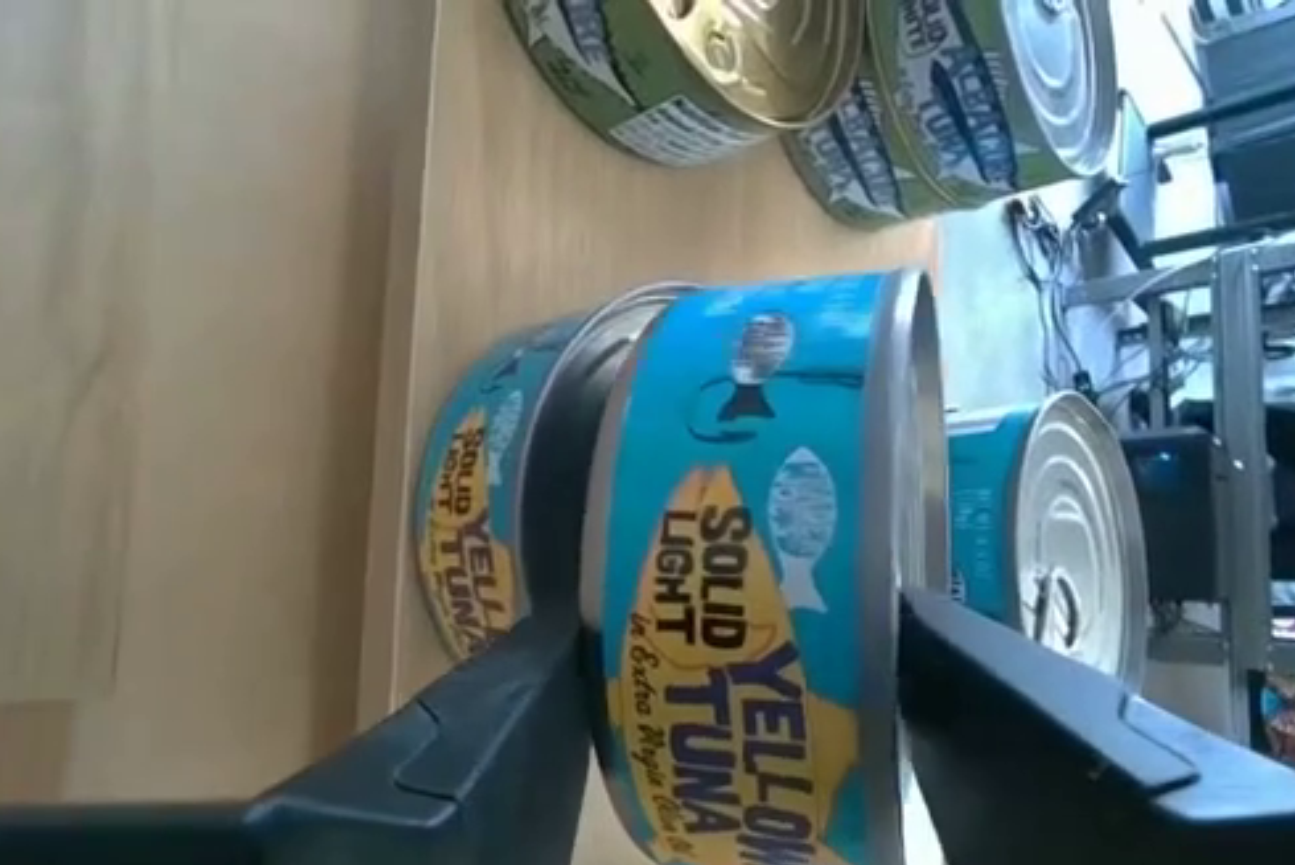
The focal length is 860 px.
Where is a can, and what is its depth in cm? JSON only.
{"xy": [767, 488], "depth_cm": 8.7}
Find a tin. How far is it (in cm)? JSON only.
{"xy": [508, 448], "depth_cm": 13.2}
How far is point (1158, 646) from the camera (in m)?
2.554
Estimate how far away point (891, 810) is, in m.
0.085
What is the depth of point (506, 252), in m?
0.164
